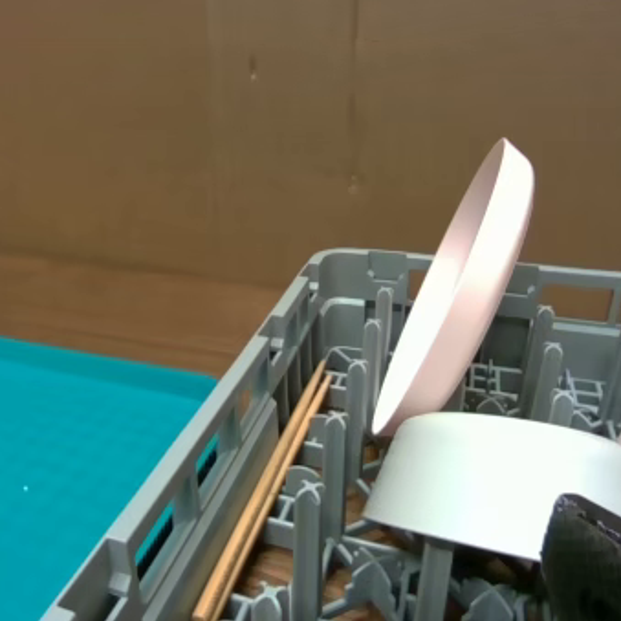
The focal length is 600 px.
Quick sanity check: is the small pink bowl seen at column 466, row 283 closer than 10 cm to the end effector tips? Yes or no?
No
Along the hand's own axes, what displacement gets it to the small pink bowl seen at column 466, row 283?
9.0 cm right, then 2.7 cm down, then 16.9 cm forward
